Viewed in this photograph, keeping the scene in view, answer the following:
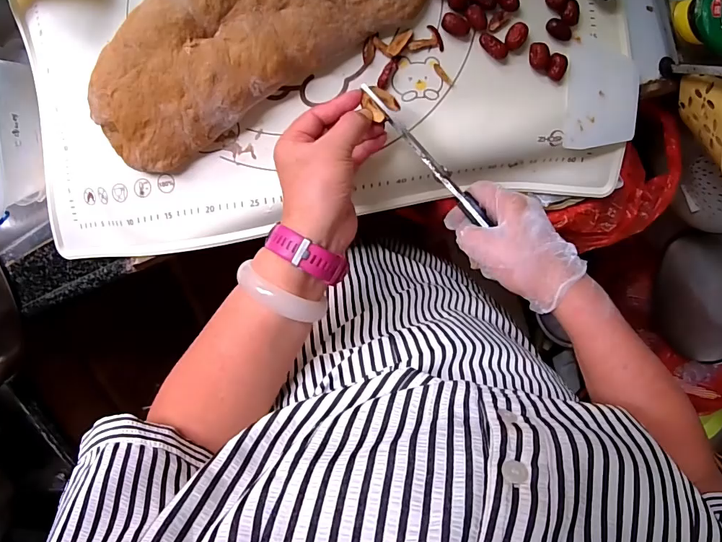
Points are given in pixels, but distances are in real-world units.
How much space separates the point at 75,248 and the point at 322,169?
1.177ft

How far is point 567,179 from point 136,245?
1.595 feet

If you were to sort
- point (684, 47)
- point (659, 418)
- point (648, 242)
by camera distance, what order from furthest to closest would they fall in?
point (648, 242) > point (684, 47) > point (659, 418)

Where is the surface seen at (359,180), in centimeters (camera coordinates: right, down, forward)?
(-0.2, -8.8, 42.5)

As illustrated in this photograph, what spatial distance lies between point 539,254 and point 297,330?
19.5 centimetres

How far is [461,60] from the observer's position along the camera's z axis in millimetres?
383

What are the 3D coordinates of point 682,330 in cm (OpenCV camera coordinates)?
(57.3, 11.0, 63.3)

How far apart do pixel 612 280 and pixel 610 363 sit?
678 mm

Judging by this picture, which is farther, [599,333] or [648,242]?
[648,242]

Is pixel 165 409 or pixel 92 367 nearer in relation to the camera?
pixel 165 409

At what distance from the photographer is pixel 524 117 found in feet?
1.315

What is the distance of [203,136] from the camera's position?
380 mm

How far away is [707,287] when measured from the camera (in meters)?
0.570

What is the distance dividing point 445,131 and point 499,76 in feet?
0.259

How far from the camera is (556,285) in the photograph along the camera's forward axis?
31.7 centimetres

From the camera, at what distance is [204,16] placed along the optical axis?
1.070 feet

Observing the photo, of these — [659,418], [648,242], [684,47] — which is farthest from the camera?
[648,242]

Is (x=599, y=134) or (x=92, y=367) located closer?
(x=599, y=134)

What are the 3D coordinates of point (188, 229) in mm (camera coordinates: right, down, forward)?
(-182, -43, 440)

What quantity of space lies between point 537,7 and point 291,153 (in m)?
0.284

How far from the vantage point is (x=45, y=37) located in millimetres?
356

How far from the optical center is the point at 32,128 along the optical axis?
1.641ft

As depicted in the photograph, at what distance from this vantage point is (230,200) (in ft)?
1.401
